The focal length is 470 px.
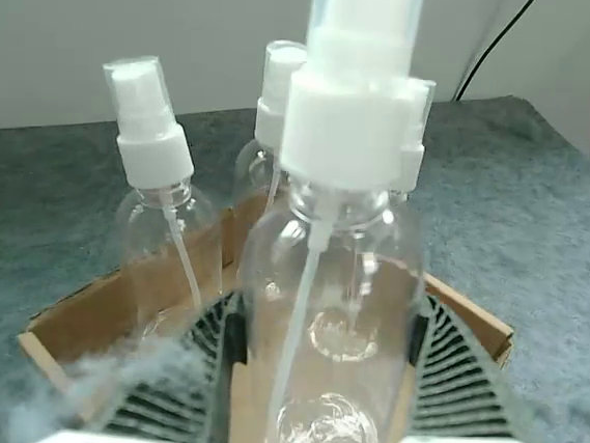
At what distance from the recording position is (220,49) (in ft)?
1.222

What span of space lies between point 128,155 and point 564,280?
0.908 ft

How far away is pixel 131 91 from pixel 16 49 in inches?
9.54

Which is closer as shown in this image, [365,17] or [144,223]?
[365,17]

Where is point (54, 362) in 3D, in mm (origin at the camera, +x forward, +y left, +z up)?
(185, 91, -54)

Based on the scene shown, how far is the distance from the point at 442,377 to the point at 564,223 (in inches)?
11.99

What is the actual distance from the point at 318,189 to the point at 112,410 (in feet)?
0.166

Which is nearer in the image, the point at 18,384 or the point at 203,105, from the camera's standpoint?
the point at 18,384

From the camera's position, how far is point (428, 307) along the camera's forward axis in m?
0.113

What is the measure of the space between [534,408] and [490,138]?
270 millimetres

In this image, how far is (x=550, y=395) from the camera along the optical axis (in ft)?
0.775

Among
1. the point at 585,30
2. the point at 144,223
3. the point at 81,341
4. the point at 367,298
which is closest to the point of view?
the point at 367,298

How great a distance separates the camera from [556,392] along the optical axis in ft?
0.781

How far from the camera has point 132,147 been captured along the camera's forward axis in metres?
0.157

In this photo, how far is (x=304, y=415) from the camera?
0.381 ft

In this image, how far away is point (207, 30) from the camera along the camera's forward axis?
1.180 feet

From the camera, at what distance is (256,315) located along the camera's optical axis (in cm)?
10.8

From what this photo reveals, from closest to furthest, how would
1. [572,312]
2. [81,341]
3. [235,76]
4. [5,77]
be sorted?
[81,341]
[572,312]
[5,77]
[235,76]

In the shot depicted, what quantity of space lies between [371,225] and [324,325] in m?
0.025

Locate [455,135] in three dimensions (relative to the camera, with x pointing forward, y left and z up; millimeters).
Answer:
(425, -149, 80)

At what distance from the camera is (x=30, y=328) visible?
0.195 meters

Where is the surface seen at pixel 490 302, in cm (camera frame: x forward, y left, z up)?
(28.0, -11.9, -4.9)
